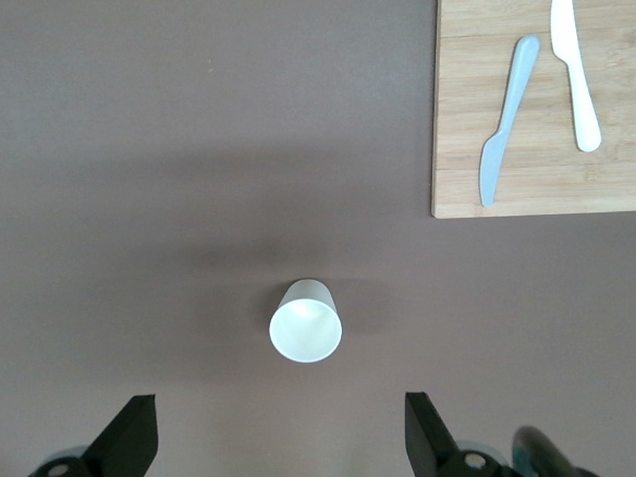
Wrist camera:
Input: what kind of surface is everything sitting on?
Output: it's a smooth, plain grayish surface with a slight sheen.
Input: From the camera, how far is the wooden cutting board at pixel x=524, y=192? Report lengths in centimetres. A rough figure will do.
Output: 47
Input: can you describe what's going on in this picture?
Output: a white cup sits near the middle of a plain surface, seen from above. in the top right there's a light wooden board with a pale blue knife and a white knife on it. two black gripper fingers poke in from the bottom edge.
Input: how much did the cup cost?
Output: there's no way to tell its price from the photo.
